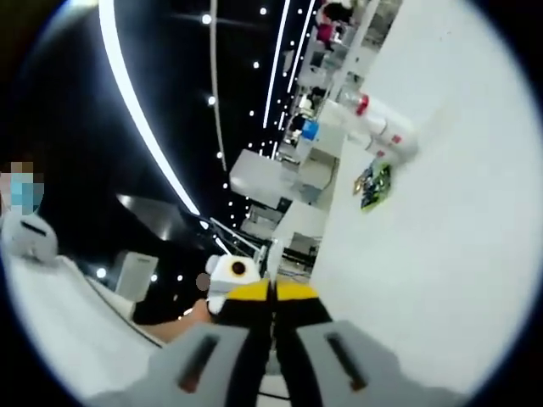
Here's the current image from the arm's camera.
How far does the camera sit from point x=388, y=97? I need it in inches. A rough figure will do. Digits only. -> 15
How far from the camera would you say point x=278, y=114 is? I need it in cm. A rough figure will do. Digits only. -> 518
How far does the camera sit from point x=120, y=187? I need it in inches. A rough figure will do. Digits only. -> 70
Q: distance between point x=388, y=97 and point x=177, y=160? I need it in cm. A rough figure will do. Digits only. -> 318
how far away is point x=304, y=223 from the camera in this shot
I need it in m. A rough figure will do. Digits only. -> 2.10
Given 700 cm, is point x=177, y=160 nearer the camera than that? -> yes
